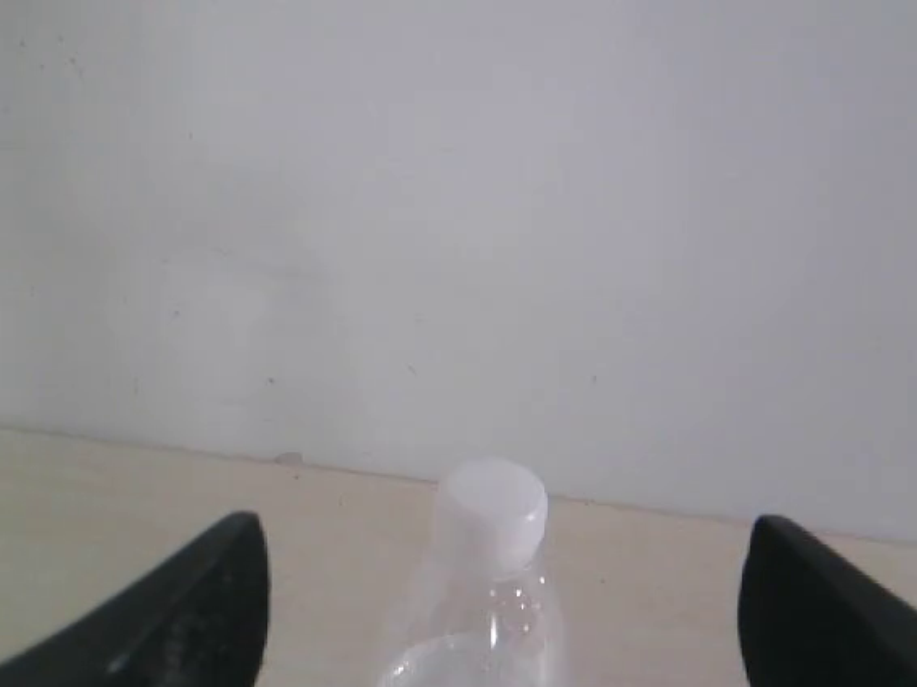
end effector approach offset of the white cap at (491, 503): 10 cm
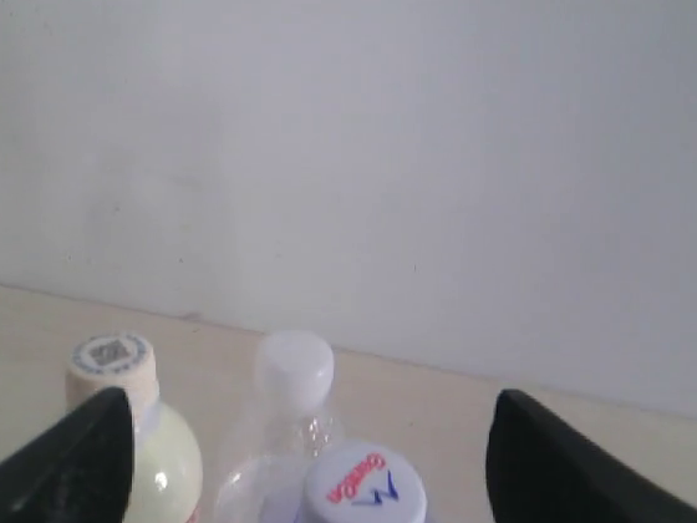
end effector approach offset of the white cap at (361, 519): 2 cm
